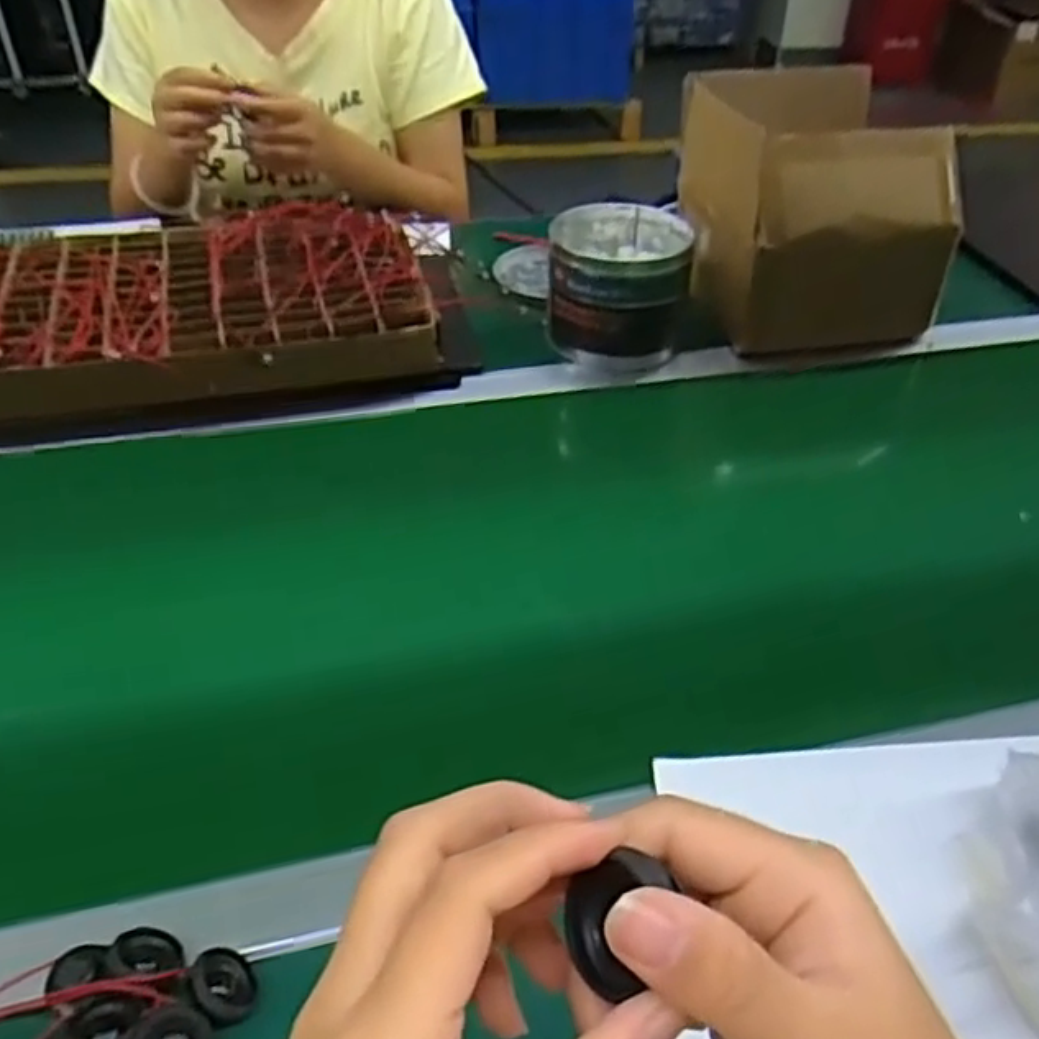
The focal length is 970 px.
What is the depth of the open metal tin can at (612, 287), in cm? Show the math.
Endpoints: (620, 202), (620, 372)
Physical size ≈ 15.5 cm
Size in pixels = 372 - 202 = 170 px
Depth = focal length * physical size / size in pixels = 970 * 15.5 / 170 = 88.4 cm
